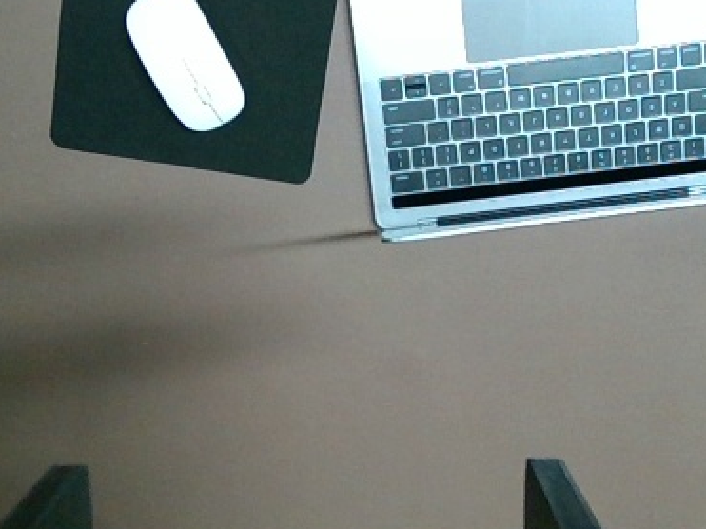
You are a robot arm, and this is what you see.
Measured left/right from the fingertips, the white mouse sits 5.0 inches to the left.
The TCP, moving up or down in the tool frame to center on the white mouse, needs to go 5.9 inches up.
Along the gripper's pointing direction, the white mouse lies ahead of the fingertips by 15.5 inches.
